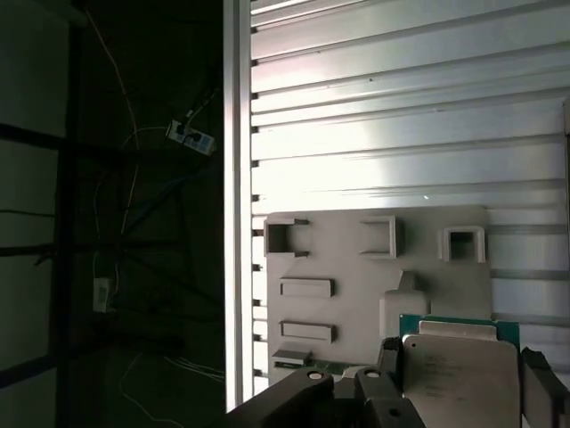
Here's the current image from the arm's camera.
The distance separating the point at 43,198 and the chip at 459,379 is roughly 157.1cm.
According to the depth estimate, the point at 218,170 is 125.6cm from the camera.
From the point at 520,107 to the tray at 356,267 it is 19.3cm.
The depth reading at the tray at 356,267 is 33.0cm.
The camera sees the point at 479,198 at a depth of 30.4cm.
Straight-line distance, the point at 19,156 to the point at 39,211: 21.4cm.
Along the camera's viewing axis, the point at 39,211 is 133.9cm out.
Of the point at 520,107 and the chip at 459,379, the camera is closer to the chip at 459,379.
